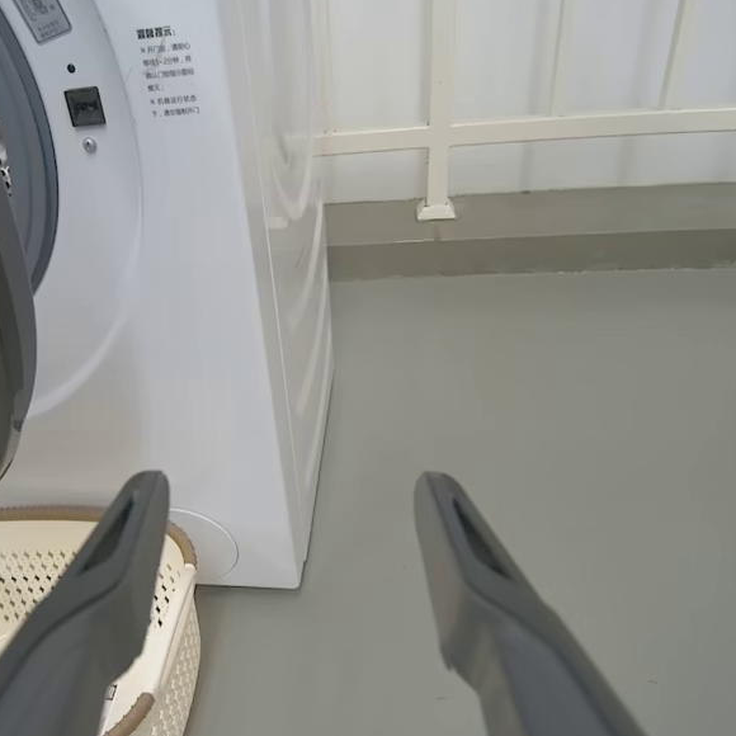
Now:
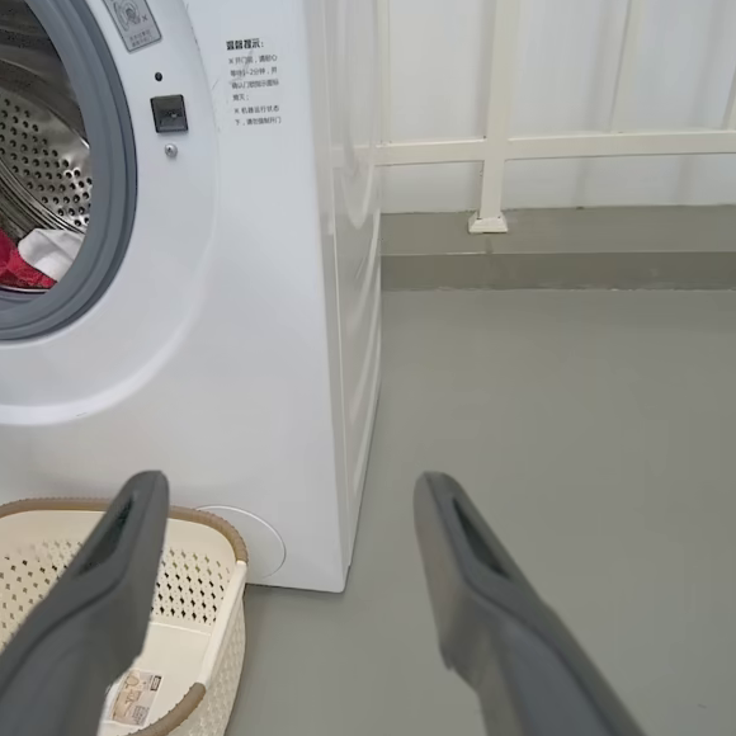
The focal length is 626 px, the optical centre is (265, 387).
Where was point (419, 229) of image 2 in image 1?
[366, 217]
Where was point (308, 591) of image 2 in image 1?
[264, 589]
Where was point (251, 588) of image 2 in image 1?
[204, 589]
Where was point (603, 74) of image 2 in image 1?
[542, 58]
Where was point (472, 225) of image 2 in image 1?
[420, 212]
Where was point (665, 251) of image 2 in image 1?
[609, 233]
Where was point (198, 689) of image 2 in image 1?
[146, 699]
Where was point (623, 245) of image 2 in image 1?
[569, 228]
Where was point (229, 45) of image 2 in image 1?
[139, 33]
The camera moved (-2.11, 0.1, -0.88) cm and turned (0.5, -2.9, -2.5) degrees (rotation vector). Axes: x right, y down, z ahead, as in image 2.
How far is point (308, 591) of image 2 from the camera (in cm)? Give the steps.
In image 1: (264, 589)
Lens distortion: small
Corrected for the turn = (264, 589) rotated by (-0.5, 2.9, 2.5) degrees = (287, 596)
Parallax in x = 287 - 308 = -21 px
Pixels from centre = 287 - 265 = 22 px
Depth = (focal length · move right - pixels from centre · move ahead) / parallax = (626 · (-2.11) - 22 · (-0.88)) / (-21) = (-1320.86 - (-19.36)) / (-21) = -1301.5 / (-21) = 62.0 cm
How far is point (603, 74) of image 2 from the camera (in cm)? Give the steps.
In image 1: (542, 58)
Lens distortion: small
Corrected for the turn = (542, 58) rotated by (-0.5, 2.9, 2.5) degrees = (594, 70)
Parallax in x = 594 - 603 = -9 px, too small to triangulate
Depth by eye ≈ 105.6 cm
